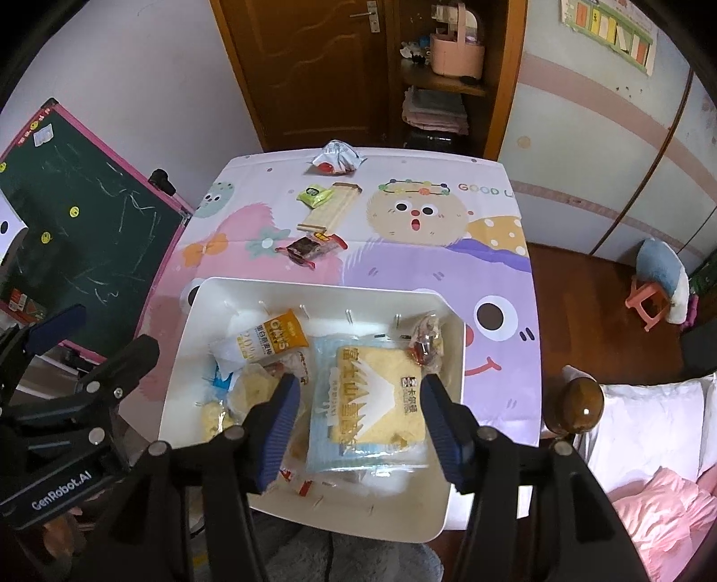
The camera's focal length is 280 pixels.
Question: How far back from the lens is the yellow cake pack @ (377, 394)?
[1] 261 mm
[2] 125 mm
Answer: 1

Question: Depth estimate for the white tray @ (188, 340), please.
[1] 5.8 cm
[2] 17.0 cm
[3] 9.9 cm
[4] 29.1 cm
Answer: 4

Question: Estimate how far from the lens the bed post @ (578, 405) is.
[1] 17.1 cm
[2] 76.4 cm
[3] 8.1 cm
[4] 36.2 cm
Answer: 4

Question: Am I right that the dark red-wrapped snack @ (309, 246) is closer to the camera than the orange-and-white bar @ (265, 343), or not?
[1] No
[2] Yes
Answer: 1

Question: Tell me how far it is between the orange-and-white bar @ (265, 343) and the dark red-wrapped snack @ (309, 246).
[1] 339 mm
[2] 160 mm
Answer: 2

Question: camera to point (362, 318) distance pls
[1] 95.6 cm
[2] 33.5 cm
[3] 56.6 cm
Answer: 2

